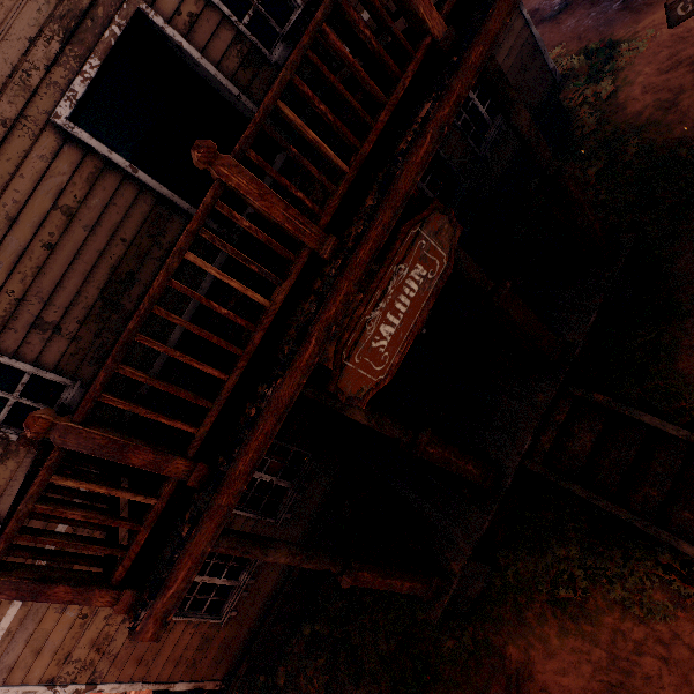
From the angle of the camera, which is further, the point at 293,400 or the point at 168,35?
the point at 168,35

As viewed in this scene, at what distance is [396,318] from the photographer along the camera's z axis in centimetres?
308

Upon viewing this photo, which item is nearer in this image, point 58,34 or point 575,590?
point 58,34

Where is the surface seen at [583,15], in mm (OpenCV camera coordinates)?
(6388, -8943, 10195)

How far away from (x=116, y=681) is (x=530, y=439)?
7.55 metres

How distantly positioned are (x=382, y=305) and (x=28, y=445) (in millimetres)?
3781

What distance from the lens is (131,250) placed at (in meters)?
4.82

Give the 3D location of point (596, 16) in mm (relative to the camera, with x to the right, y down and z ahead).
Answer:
(6452, -8542, 9775)

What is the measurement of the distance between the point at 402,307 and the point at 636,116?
8007 mm

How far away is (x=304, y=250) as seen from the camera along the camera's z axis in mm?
2707

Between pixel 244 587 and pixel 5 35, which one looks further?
pixel 244 587

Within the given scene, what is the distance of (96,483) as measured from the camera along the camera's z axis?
93.1 inches

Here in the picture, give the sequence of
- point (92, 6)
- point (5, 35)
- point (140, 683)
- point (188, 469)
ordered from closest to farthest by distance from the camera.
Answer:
point (188, 469) < point (5, 35) < point (92, 6) < point (140, 683)

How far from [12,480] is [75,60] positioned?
5126mm

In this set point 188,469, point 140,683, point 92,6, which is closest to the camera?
point 188,469

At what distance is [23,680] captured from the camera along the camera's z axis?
520cm

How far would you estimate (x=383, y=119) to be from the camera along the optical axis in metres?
2.81

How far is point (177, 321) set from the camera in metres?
2.39

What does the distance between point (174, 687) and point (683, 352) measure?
9719 millimetres

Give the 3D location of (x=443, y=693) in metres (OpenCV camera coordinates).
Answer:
(1.38, 4.94, 5.21)

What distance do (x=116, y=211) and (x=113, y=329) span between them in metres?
1.50

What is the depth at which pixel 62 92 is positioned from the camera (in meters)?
4.18

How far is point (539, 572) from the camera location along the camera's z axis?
4.96 metres
